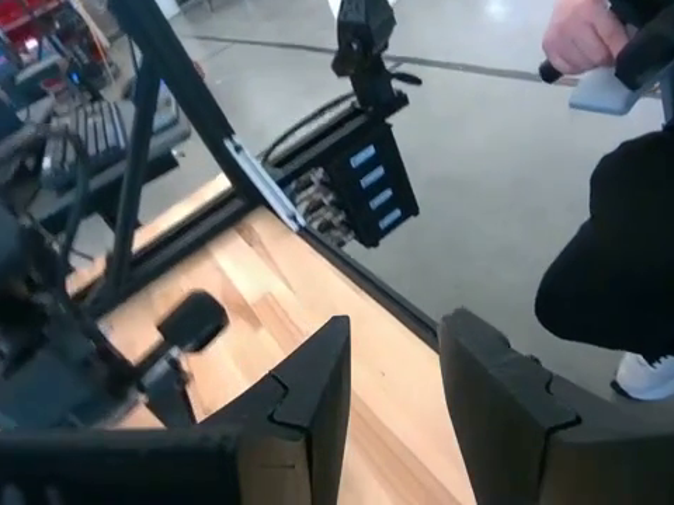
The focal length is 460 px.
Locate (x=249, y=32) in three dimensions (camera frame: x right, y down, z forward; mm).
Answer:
(-838, -2106, 4392)

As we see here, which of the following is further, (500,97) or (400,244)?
(500,97)

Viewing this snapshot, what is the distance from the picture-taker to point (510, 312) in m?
1.278

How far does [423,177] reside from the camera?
1926 mm

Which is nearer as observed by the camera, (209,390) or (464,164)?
(209,390)

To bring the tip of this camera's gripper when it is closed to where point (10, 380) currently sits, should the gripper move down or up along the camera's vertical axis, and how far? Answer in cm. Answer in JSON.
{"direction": "down", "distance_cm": 4.2}

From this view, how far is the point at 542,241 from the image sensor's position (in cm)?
142.3

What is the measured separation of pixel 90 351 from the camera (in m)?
0.243

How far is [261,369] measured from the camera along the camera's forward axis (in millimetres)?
427

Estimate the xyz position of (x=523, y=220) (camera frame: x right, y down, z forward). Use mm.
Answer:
(632, -107, 1517)

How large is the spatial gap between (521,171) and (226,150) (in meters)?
1.424

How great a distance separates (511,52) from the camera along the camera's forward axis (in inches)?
97.07

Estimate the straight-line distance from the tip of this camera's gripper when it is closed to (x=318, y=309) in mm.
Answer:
350

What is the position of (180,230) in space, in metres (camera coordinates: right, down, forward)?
(-0.222, -0.031, 0.656)

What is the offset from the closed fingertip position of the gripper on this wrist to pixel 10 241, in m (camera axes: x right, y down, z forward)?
(-0.177, -0.025, 0.122)

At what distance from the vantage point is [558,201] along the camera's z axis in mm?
1527

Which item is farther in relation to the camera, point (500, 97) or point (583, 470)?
point (500, 97)

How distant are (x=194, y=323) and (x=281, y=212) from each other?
0.308m

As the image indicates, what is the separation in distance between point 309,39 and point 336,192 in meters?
3.235

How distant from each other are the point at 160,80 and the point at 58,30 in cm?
389.8

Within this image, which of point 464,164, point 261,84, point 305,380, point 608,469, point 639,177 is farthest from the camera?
point 261,84

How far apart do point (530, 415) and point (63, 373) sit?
0.797 ft

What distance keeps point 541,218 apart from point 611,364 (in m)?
0.589

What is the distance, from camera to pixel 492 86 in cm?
227.4

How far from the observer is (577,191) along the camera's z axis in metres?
1.523

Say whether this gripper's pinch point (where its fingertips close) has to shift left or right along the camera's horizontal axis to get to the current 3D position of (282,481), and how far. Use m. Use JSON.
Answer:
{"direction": "left", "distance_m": 0.020}

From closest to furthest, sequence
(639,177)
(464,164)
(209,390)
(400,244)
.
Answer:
(209,390) → (639,177) → (400,244) → (464,164)
